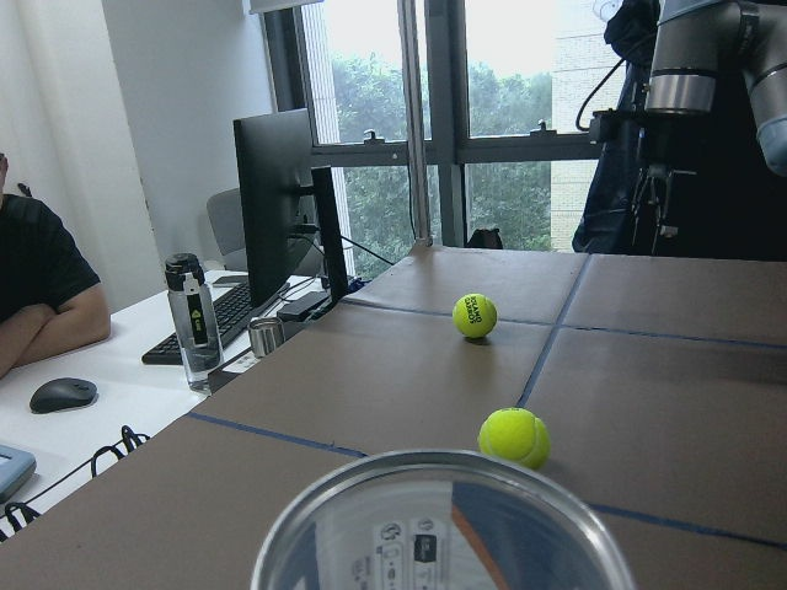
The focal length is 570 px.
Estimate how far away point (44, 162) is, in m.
2.175
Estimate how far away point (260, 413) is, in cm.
73.2
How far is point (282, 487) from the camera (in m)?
0.588
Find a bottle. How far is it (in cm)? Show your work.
Pixel: (189, 300)
Edge pixels: (179, 253), (207, 379)
Size in the image = sqrt((207 - 179)^2 + (379 - 253)^2) = 129 px
Actual size ≈ 22.2 cm
Depth = focal length * actual size / size in the image = 570 * 22.2 / 129 = 98.1 cm
